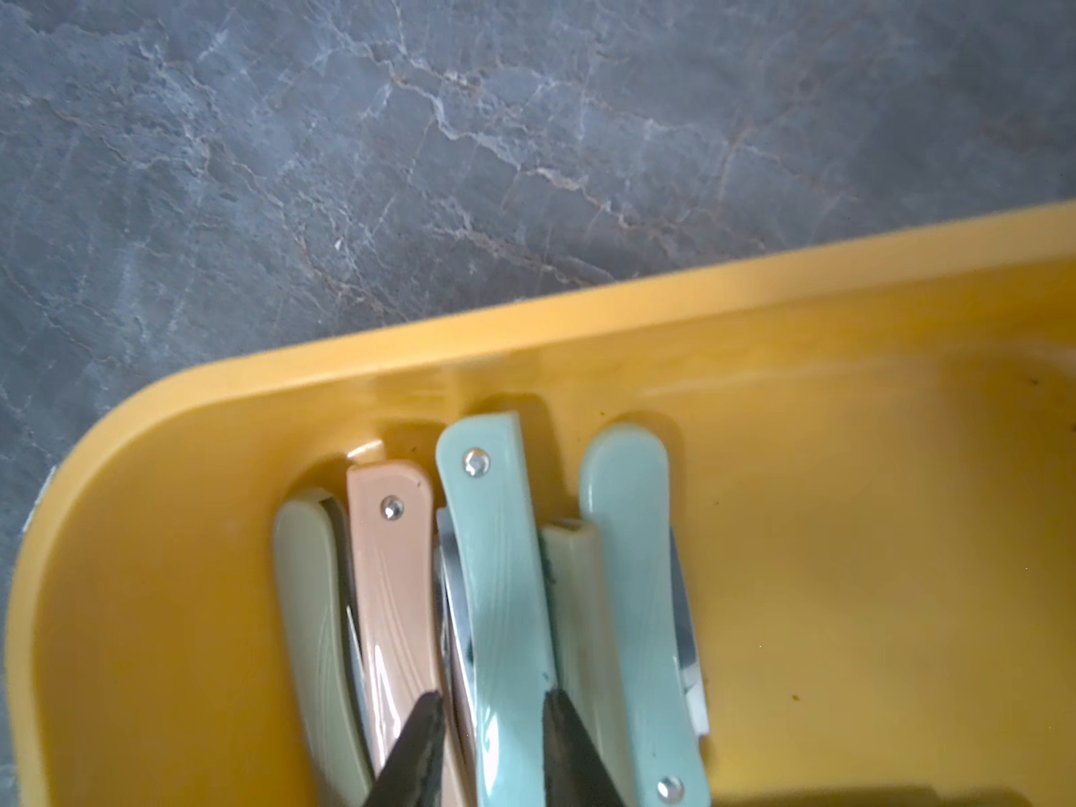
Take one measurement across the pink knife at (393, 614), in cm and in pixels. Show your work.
True size: about 2.1 cm
Edge pixels: (359, 617), (441, 610)
Size in the image = sqrt((441 - 359)^2 + (617 - 610)^2) = 82 px
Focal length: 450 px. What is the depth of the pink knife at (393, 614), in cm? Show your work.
Depth = focal length * true size / size in the image = 450 * 2.1 / 82 = 11.5 cm
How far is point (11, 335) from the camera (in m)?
0.156
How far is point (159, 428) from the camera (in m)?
0.078
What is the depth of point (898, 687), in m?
0.120
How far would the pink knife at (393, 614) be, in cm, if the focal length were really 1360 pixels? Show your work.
Depth = focal length * true size / size in the image = 1360 * 2.1 / 82 = 34.8 cm
